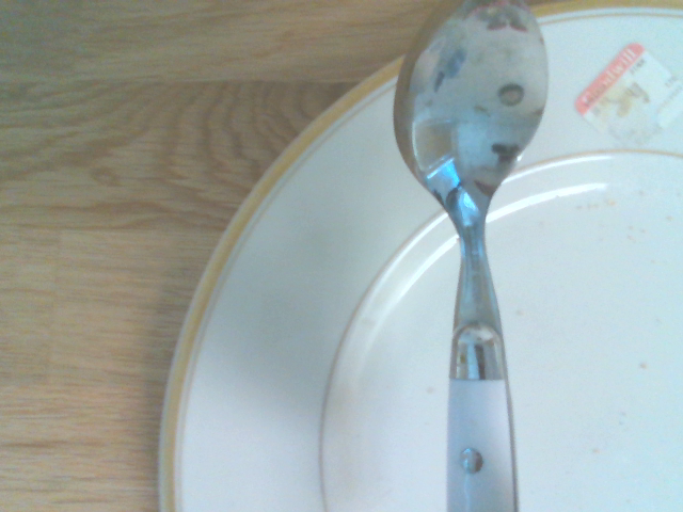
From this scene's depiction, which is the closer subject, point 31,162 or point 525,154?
point 525,154

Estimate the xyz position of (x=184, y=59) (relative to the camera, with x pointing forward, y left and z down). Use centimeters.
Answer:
(21.8, 5.3, -6.4)

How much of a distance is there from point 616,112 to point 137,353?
0.16 metres

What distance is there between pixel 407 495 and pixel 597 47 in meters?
0.14

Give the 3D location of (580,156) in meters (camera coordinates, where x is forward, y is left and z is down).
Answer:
(0.190, -0.069, -0.027)

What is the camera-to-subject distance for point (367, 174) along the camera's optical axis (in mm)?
187

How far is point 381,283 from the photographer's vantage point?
0.19 m

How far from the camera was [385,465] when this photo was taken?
0.19 metres

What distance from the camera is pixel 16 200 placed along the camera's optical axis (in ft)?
0.71

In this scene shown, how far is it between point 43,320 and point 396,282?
11.6 cm

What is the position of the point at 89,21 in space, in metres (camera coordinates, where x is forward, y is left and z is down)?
(0.222, 0.086, -0.077)

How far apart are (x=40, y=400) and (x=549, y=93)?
183 mm

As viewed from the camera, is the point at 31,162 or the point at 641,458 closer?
the point at 641,458

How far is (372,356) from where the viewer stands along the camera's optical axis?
0.19 metres

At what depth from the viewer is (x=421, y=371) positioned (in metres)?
0.19

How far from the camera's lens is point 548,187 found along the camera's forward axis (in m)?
0.19

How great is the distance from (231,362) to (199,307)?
0.059 ft

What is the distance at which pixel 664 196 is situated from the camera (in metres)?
0.19

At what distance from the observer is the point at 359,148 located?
0.613 ft

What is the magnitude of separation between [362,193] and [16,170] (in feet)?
0.39
